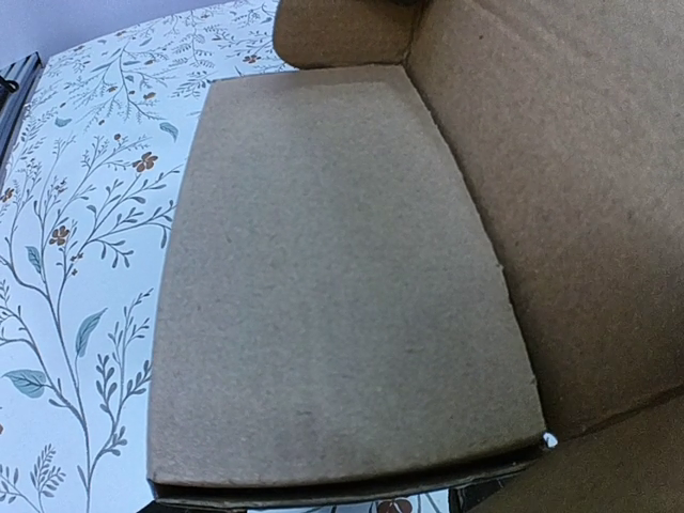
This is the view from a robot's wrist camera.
Can you tell me the distance from the gripper's fingers to the cardboard located at x=340, y=355 (cm)? Digits only.
=> 5.7
